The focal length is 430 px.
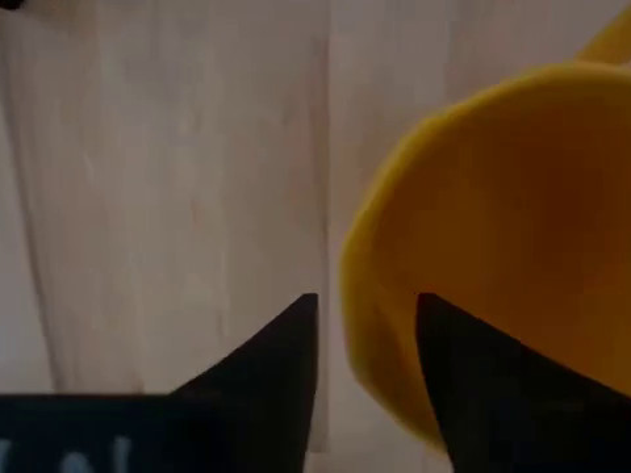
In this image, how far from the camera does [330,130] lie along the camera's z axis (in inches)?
7.15

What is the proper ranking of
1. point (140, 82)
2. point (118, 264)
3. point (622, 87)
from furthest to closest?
1. point (118, 264)
2. point (140, 82)
3. point (622, 87)

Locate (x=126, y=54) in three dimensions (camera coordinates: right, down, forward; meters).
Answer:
(-0.078, -0.075, 0.178)

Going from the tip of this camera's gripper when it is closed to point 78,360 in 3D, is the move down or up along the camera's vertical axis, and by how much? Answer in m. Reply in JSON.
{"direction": "down", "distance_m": 0.041}

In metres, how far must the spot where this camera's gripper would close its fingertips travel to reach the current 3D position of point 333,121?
0.10

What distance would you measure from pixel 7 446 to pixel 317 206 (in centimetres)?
15.9

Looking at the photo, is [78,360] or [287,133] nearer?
[287,133]

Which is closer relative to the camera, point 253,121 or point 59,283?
point 253,121

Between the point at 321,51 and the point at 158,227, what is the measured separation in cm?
10.5

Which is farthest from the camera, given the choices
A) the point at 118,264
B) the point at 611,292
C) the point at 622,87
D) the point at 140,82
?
the point at 118,264

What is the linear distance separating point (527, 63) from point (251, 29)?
11.4cm

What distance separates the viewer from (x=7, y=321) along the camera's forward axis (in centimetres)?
21.1

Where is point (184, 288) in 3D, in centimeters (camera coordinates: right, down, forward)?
(-6.1, 2.4, 20.2)

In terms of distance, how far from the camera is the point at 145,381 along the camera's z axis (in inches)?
8.46

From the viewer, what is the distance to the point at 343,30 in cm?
17.1

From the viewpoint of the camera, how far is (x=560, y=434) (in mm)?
49

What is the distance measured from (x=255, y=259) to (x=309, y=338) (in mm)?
115

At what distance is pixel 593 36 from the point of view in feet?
0.55

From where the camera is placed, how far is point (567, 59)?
0.17m

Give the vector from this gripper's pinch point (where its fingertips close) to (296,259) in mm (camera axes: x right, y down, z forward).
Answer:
(-24, -10, 87)

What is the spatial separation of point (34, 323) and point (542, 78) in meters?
0.23

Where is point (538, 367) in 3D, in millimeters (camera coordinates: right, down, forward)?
(35, 21, 65)

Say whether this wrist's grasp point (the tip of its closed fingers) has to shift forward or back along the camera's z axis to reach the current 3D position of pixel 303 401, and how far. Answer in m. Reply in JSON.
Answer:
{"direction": "back", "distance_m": 0.026}

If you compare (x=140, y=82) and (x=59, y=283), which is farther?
(x=59, y=283)

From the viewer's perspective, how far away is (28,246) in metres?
0.20

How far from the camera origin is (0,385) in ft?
0.72
